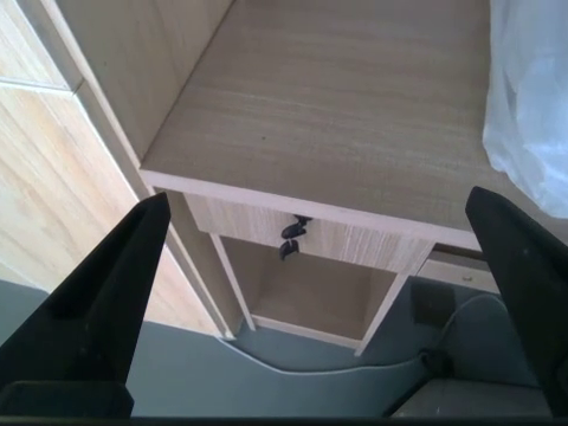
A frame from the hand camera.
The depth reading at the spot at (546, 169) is 31.1 centimeters.
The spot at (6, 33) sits 26.1 centimeters from the camera.
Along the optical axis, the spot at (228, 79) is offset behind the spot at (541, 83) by 14.8 centimeters.
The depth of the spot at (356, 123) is 41.7 centimeters.
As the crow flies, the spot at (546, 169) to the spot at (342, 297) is 63.6 centimeters.
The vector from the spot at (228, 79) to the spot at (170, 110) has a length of 7.8 centimeters.
